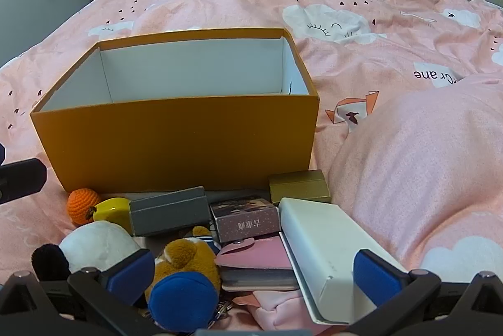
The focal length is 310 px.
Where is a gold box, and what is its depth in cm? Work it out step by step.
Pixel: (300, 186)
Edges: (269, 187), (327, 186)
Size in pixels = sqrt((327 - 269)^2 + (187 - 186)^2) = 58 px
True size: about 5.8 cm
Distance from the camera = focal length * true size / size in pixels = 310 * 5.8 / 58 = 31.0 cm
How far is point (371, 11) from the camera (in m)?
0.613
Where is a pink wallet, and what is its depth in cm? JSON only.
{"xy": [256, 256], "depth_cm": 24.9}
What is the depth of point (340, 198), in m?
0.286
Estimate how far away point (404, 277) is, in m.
0.091
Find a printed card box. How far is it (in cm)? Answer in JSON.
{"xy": [246, 219], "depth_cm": 26.4}
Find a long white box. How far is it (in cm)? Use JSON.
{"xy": [322, 244], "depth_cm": 18.0}
